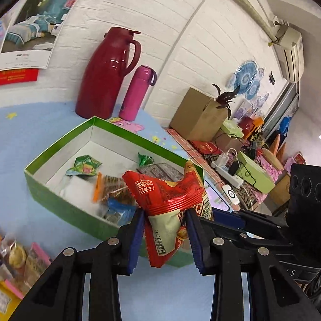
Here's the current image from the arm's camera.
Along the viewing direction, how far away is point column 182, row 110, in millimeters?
about 772 mm
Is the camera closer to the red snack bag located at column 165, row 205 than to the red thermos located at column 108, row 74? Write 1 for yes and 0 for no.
1
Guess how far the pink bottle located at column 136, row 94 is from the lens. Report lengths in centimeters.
about 46.0 cm
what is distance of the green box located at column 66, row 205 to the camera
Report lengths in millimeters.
about 155 mm
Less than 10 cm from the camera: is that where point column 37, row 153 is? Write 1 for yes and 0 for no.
0
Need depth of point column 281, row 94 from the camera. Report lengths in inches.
about 54.4 in
